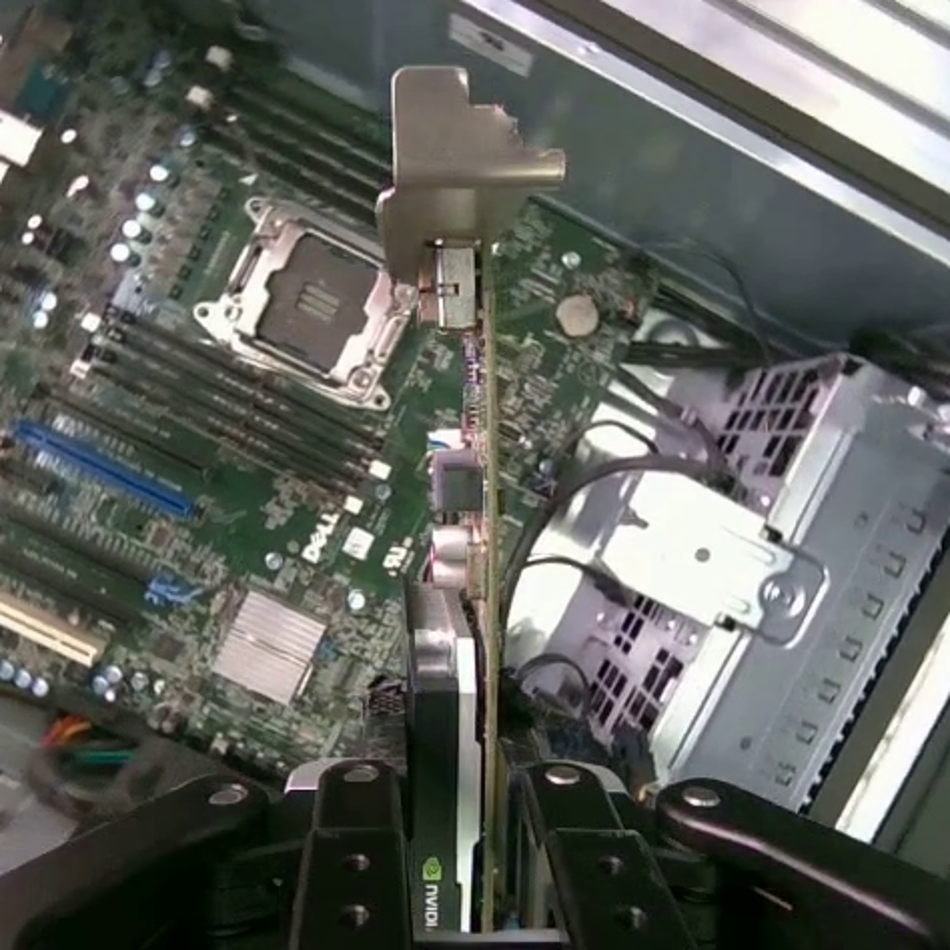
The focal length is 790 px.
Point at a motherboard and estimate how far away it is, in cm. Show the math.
Position in the image: (159, 510)
Edges: (106, 701), (304, 80)
Span in the image = √((304 − 106)² + (701 − 80)²) = 652 px
True span ≈ 30.8 cm
Depth = focal length × true span / span in the image = 790 × 30.8 / 652 = 37.3 cm
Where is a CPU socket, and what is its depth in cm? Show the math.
Position in the image: (311, 309)
Edges: (237, 266), (397, 340)
Span in the image = √((397 − 237)² + (340 − 266)²) = 176 px
True span ≈ 8.3 cm
Depth = focal length × true span / span in the image = 790 × 8.3 / 176 = 37.3 cm
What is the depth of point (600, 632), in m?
0.41
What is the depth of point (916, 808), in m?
0.25
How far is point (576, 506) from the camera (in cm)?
38.8
